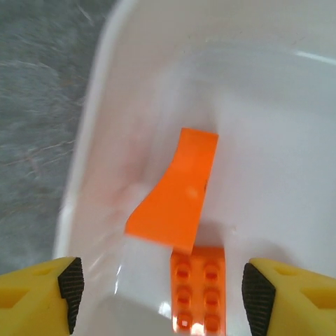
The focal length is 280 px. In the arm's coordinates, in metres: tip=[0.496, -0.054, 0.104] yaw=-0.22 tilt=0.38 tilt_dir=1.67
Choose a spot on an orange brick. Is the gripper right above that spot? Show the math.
Orange brick: pixel (176, 188)
Spot straight below the gripper: (176, 226)
Gap right in the image ≈ 0.001 m
Gap up in the image ≈ 0.021 m
Image right, in the arm's axes = (cos(yaw), sin(yaw)) = (cos(-0.22), sin(-0.22)) = (0.976, -0.218)
Image up, in the arm's axes = (-sin(yaw), cos(yaw)) = (0.218, 0.976)
Move = gap right · image right + gap up · image up = 0.001 · (0.976, -0.218) + 0.021 · (0.218, 0.976) = (0.006, 0.020) m
Target = tip + move = (0.496, -0.054) + (0.006, 0.020) = (0.502, -0.034) m
Distance to move = √(0.006² + 0.020²) = 0.021 m
Lined up (within 0.02 m)? 0.021 ≥ 0.02, so no
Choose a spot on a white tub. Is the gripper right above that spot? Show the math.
White tub: pixel (89, 139)
Spot straight below the gripper: (176, 226)
Gap right in the image ≈ -0.032 m
Gap up in the image ≈ 0.046 m
Image right, in the arm's axes = (cos(yaw), sin(yaw)) = (cos(-0.22), sin(-0.22)) = (0.976, -0.218)
Image up, in the arm's axes = (-sin(yaw), cos(yaw)) = (0.218, 0.976)
Move = gap right · image right + gap up · image up = -0.032 · (0.976, -0.218) + 0.046 · (0.218, 0.976) = (-0.021, 0.052) m
Target = tip + move = (0.496, -0.054) + (-0.021, 0.052) = (0.475, -0.002) m
Distance to move = √((-0.021)² + 0.052²) = 0.056 m
Lined up (within 0.02 m)? 0.056 ≥ 0.02, so no
